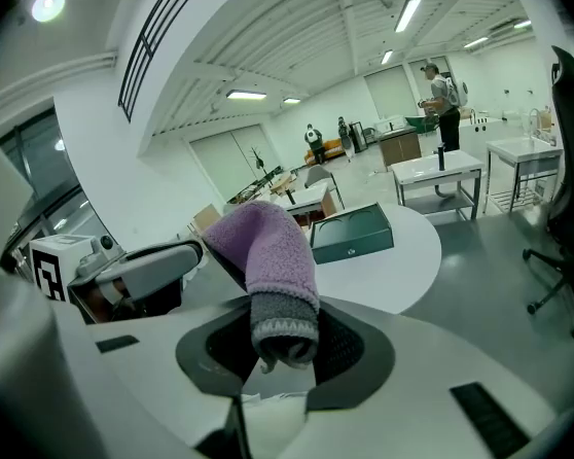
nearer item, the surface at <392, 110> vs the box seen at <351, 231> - the box seen at <351, 231>
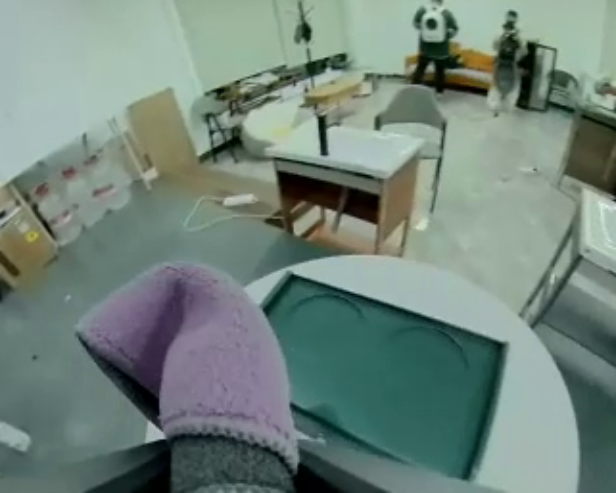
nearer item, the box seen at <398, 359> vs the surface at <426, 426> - the surface at <426, 426>
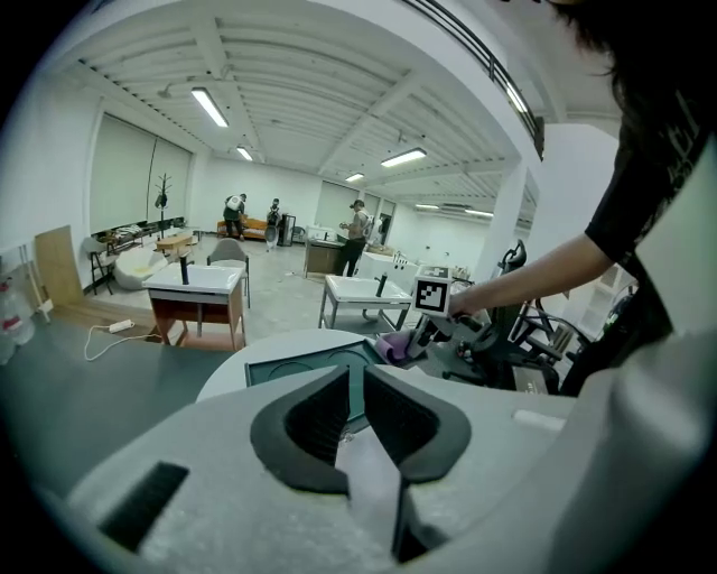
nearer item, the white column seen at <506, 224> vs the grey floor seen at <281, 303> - the white column
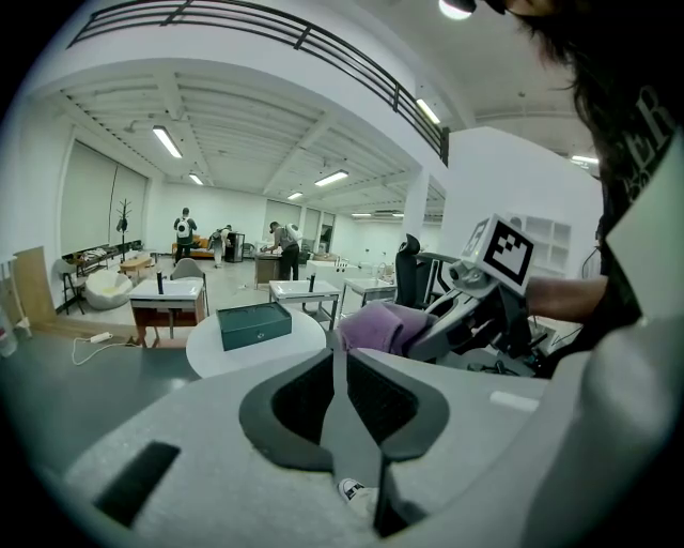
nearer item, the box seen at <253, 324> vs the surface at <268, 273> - the box seen at <253, 324>
